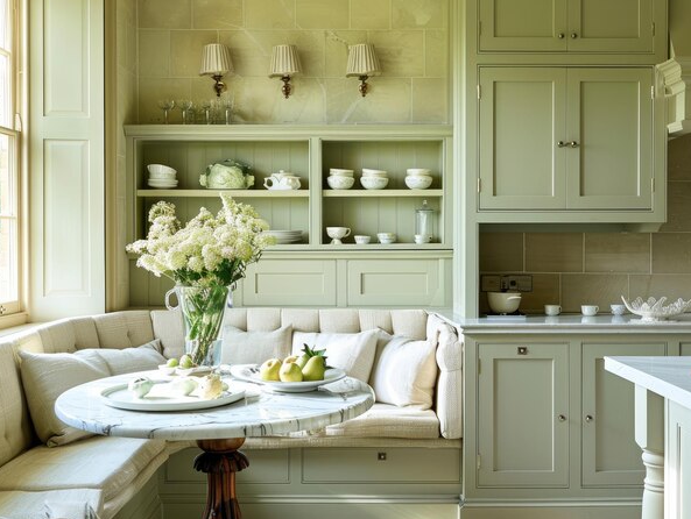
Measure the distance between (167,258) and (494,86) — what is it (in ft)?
6.67

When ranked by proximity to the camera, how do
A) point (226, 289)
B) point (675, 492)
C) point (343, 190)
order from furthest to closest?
point (343, 190) > point (226, 289) > point (675, 492)

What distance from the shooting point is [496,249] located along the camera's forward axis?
4.35 metres

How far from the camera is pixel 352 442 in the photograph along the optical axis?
3657 mm

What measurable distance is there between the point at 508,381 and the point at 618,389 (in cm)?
52

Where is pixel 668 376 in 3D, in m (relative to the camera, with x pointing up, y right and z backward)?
(-0.32, 0.88, -2.13)

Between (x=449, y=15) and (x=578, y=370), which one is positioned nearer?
(x=578, y=370)

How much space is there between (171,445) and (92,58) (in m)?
1.98

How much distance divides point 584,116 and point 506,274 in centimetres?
96

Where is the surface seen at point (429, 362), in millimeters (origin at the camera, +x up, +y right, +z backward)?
(-495, 402, -3740)

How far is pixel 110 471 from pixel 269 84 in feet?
8.15

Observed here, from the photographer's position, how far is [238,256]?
2.62 meters

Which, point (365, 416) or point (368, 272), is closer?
point (365, 416)

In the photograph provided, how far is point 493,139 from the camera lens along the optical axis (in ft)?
12.7

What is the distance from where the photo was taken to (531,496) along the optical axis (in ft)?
12.2

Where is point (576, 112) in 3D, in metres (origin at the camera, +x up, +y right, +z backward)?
(0.73, 1.14, -3.86)

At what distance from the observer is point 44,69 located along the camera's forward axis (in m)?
3.95

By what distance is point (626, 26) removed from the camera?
12.7ft

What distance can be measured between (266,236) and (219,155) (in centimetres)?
189

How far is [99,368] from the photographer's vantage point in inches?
135

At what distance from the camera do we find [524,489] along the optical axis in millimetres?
3726

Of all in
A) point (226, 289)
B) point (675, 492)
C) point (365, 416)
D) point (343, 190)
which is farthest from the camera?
point (343, 190)

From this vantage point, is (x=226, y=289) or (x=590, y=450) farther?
(x=590, y=450)
